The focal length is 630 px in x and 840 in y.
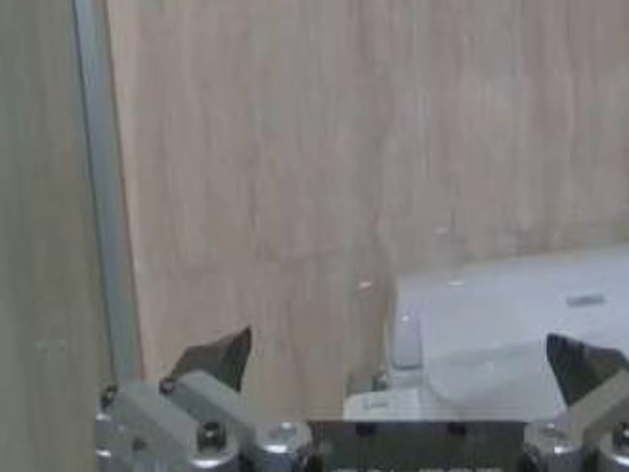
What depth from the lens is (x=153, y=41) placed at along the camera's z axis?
2.899 ft

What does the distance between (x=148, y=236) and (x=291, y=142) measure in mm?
233

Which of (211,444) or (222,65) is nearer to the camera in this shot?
(211,444)

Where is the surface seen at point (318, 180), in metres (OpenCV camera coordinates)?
(0.008, -0.061, 0.900)

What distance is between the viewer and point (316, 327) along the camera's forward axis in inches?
36.76

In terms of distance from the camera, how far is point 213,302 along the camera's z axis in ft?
3.074

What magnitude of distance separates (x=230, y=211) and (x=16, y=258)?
0.274 m

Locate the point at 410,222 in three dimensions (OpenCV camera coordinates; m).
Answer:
(0.143, -0.015, 0.904)

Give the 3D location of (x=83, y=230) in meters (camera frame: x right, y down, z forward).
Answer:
(-0.307, -0.008, 0.863)

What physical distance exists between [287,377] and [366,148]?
0.282 meters

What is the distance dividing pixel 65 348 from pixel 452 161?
0.571 meters

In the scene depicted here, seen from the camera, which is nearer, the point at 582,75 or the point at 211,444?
the point at 211,444

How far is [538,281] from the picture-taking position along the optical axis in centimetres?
72.2

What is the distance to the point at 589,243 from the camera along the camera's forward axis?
896 millimetres

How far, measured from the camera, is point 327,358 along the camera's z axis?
93.9cm

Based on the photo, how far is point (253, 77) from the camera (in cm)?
88.2

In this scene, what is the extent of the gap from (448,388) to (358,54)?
41.6 centimetres

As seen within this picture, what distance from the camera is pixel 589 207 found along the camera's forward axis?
0.886m

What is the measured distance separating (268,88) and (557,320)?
0.464 meters

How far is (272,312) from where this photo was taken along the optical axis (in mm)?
933

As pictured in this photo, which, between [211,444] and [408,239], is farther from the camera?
[408,239]
